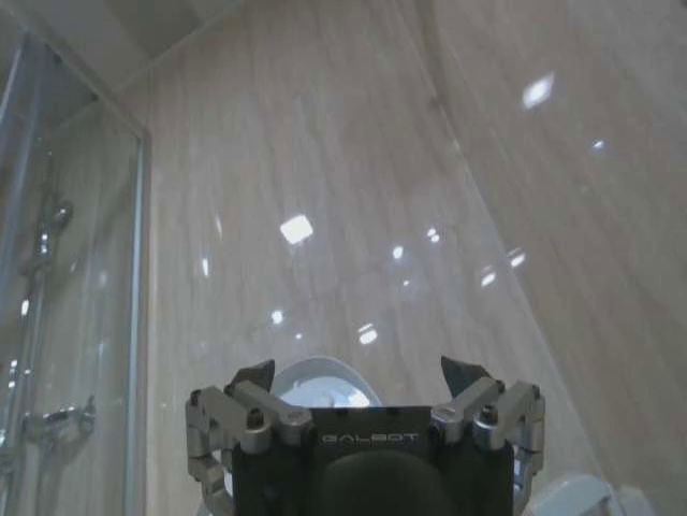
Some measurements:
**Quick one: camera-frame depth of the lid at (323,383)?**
24.3 in.

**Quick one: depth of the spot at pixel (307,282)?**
39.2 in.

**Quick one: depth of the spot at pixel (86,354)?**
39.7 in.

